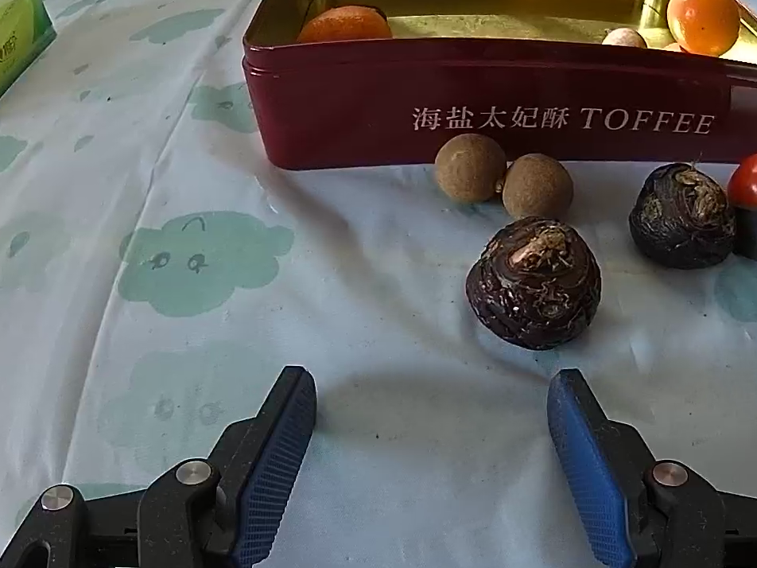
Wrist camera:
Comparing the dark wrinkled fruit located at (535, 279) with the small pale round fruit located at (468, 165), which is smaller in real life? small pale round fruit
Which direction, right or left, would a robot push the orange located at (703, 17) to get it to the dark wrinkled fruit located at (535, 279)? left
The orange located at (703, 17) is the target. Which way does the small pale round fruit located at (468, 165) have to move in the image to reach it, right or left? right
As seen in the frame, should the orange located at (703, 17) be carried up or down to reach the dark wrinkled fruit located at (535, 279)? down
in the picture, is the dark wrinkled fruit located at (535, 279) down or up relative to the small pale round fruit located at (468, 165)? down
